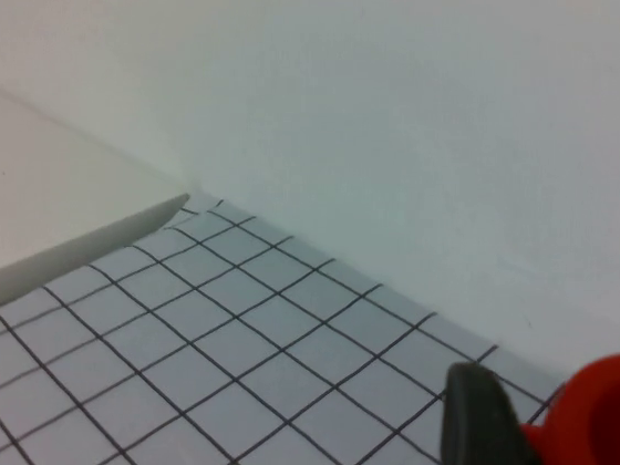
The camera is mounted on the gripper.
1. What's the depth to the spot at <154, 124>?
It's 63.6 centimetres away.
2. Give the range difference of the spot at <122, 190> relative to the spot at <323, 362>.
21.3 centimetres more distance.
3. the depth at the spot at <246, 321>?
Approximately 45.8 centimetres.
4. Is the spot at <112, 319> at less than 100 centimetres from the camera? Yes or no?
yes
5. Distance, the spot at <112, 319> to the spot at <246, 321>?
Looks like 9.2 centimetres.
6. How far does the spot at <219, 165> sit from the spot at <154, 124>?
That's roughly 9.6 centimetres.
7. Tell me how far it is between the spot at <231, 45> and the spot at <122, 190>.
It's about 20.2 centimetres.
